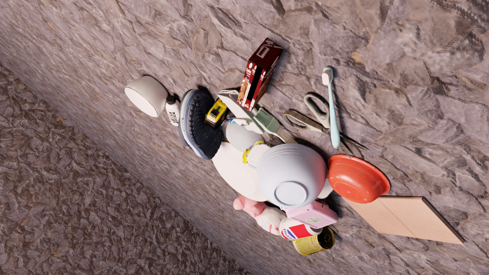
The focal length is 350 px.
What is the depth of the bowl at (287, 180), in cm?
72.4
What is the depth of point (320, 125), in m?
0.623
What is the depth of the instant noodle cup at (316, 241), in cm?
107.8
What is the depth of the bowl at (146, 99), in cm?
95.0
